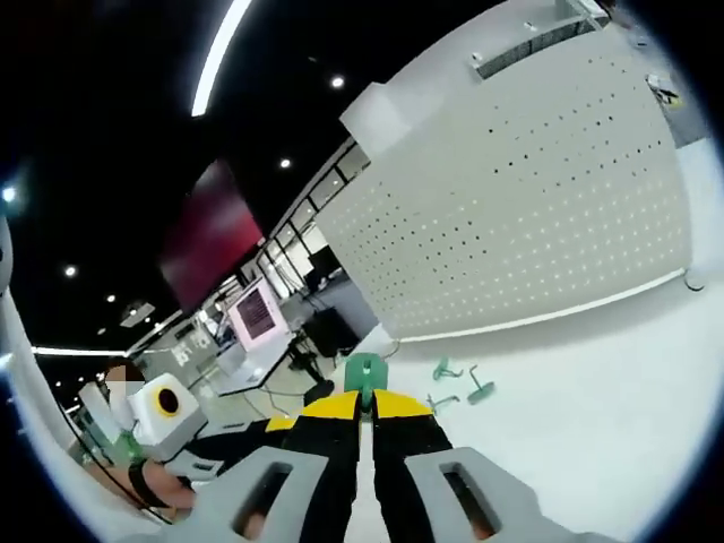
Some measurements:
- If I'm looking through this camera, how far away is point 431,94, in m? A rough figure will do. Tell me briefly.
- 2.0 m or so.
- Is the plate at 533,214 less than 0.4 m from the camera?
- Yes
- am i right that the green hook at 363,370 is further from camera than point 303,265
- No
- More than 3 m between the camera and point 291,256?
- Yes
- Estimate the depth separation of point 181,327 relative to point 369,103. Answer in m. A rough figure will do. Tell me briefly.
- About 2.0 m further away.
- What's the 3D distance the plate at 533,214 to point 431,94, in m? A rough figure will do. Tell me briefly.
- Roughly 2.7 m in a straight line.
